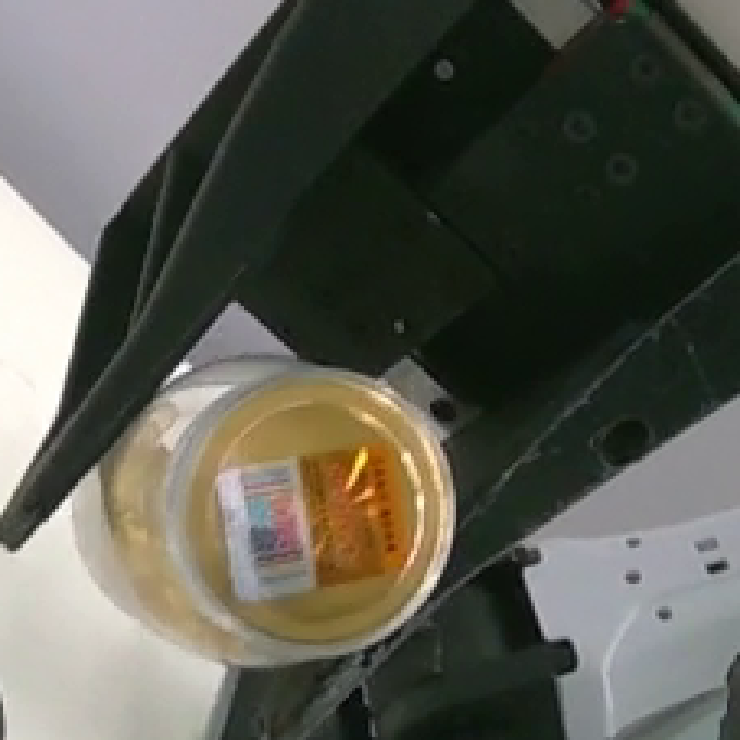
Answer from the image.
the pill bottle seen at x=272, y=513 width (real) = 2.0 in
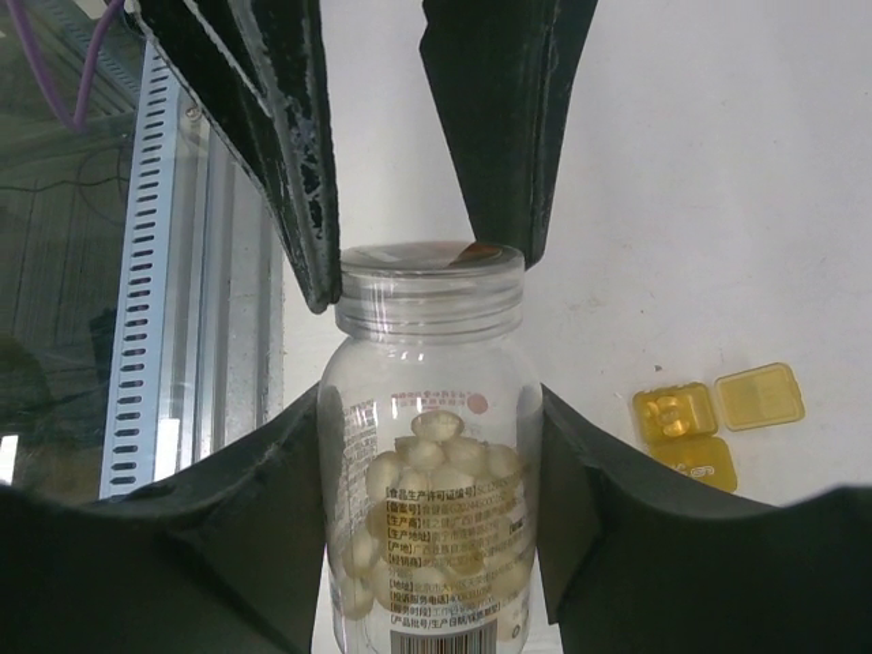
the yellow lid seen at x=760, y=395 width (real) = 1.5 in
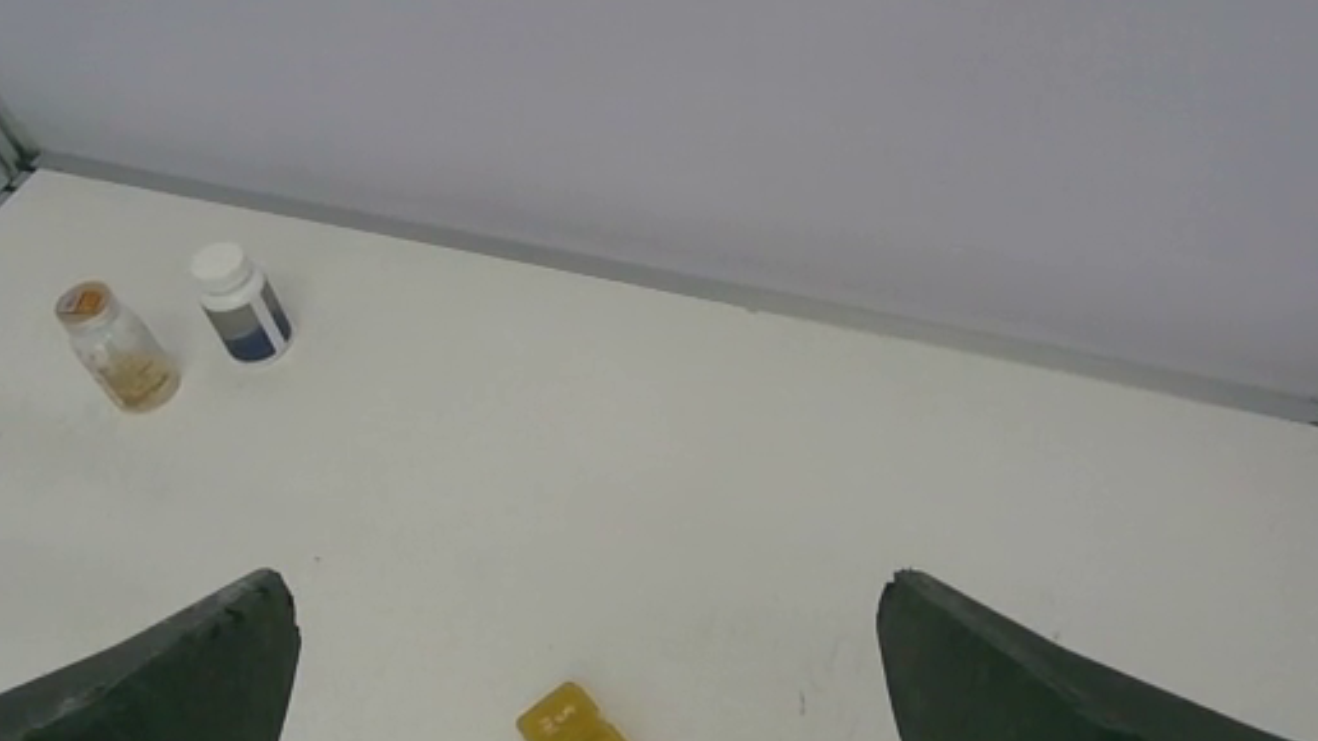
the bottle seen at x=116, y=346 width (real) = 1.9 in
